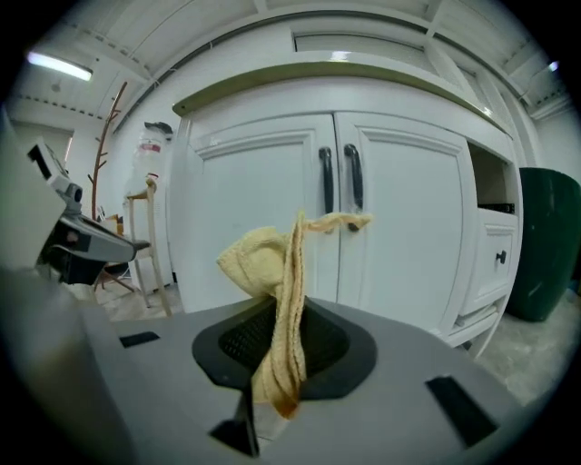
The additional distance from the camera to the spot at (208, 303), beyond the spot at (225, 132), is 0.042 meters.
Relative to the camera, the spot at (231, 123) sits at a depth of 0.204 meters.
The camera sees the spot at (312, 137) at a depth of 0.186 meters.
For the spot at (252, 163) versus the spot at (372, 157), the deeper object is the spot at (252, 163).
